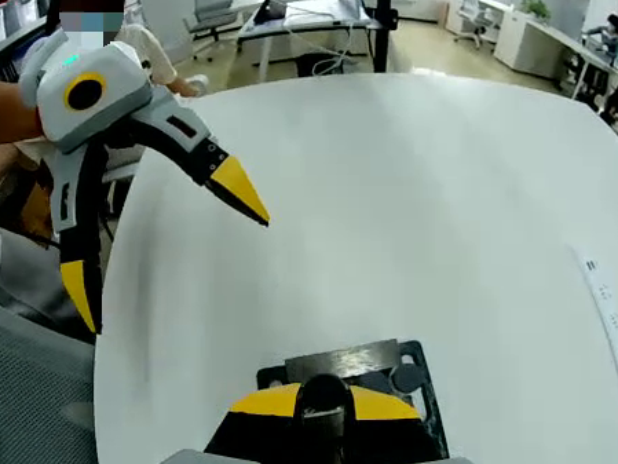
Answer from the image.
Prompt: From where the camera sits, does the spot at [281, 200] lie nearer than the spot at [247, 66]? (Y/N)
Response: Y

Prompt: Along the viewing direction, how far away is the spot at [223, 252], in centimeters? Use a full sentence.
Response: From the lens, the spot at [223, 252] is about 29.1 cm away.

Prompt: what depth is the spot at [189, 463] at
I need it in centimeters. Use a full sentence.
Response: The camera is separated from the spot at [189, 463] by 4.9 cm.

Prompt: The spot at [501, 135] and the spot at [165, 409]: which is further from the camera? Use a full sentence.
Response: For the spot at [501, 135] versus the spot at [165, 409], the deeper object is the spot at [501, 135].

Prompt: How far does the spot at [281, 200] sit from the spot at [247, 66], in centimeters? Use a full sentence.
Response: The vector from the spot at [247, 66] to the spot at [281, 200] has a length of 255.7 cm.

Prompt: Report the depth value at the spot at [522, 141]. I need it in centimeters. Use a full sentence.
Response: The spot at [522, 141] sits 39.4 cm from the camera.

